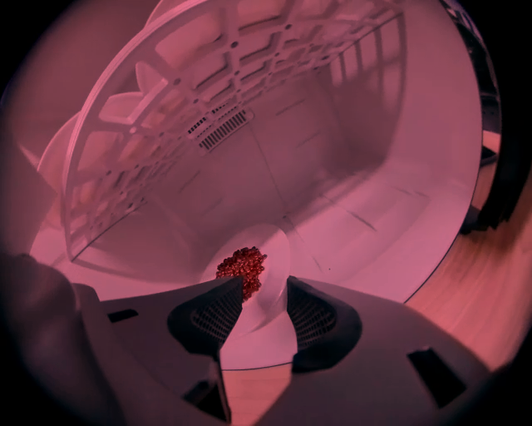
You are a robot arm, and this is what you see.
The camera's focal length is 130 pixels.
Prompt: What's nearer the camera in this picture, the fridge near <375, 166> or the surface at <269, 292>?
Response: the surface at <269, 292>

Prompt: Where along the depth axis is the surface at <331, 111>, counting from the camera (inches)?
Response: 6.2 inches

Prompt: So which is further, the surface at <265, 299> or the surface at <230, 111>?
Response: the surface at <230, 111>

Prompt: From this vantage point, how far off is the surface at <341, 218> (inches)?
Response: 5.3 inches

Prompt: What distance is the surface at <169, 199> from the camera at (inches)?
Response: 7.6 inches

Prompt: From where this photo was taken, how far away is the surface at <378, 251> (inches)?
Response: 3.3 inches

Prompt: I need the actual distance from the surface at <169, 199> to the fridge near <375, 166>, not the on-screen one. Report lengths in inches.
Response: 13.4 inches

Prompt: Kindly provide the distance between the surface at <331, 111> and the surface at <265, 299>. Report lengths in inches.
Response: 11.0 inches

